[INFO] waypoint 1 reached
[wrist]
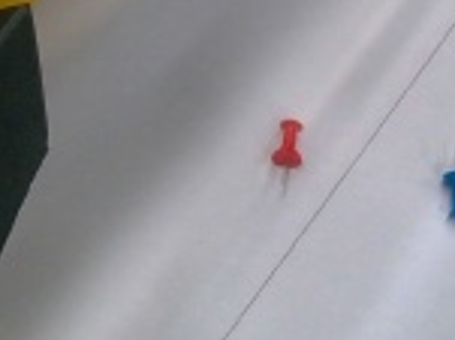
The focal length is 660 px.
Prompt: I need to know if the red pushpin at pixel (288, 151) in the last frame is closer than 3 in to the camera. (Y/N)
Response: N

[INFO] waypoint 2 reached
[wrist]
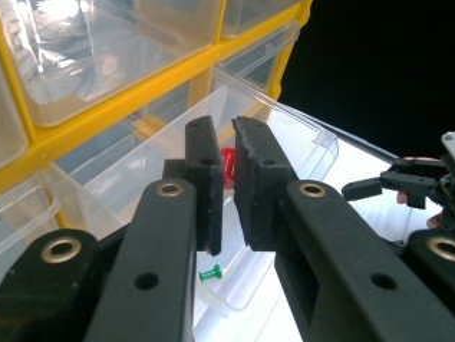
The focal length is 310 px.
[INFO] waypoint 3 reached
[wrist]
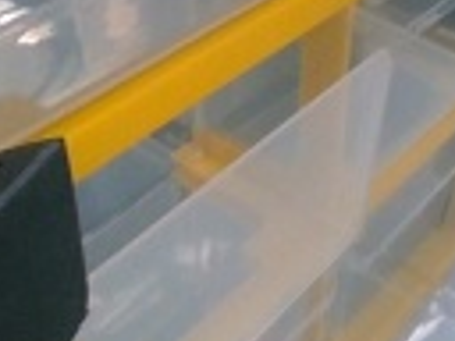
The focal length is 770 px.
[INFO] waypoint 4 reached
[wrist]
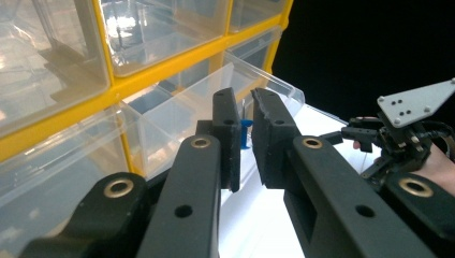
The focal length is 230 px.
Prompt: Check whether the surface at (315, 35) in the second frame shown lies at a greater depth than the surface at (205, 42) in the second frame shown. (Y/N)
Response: Y

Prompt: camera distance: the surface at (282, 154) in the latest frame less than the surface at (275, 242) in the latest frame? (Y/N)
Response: Y

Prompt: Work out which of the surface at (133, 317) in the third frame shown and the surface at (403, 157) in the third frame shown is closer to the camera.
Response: The surface at (133, 317) in the third frame shown

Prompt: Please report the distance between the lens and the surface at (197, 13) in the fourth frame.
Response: 8.9 in

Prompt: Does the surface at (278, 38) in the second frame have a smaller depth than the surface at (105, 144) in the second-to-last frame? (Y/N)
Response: N

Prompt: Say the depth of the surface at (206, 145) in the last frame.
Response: 3.0 in

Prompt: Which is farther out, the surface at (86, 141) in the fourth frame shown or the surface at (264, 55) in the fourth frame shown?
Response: The surface at (264, 55) in the fourth frame shown

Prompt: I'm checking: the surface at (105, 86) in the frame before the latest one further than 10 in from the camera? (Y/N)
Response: N

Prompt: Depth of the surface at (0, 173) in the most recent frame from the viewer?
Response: 4.5 in

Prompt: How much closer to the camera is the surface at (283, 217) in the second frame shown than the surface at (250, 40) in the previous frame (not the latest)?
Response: 3.7 in

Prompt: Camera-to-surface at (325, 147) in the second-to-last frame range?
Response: 7.9 in

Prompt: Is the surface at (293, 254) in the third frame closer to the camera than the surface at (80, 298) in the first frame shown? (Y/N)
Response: N

